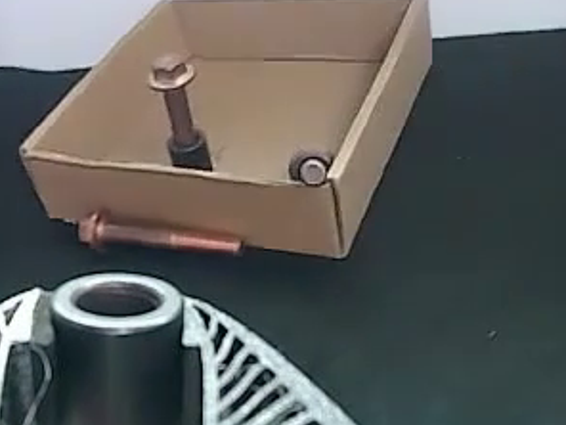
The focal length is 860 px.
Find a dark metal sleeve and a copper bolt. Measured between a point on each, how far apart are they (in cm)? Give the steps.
Dark metal sleeve: at (117, 322), depth ≈ 12.1 cm
Copper bolt: at (96, 230), depth ≈ 40.0 cm
Difference in the image plane ≈ 2.4 cm
Depth difference = 40.0 - 12.1 = 27.9 cm
Total distance = √(difference in the image plane² + depth difference²) = √(2.4² + 27.9²) = 28.0 cm
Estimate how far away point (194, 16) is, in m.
0.503
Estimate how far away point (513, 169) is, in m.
0.374
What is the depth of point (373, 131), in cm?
36.8
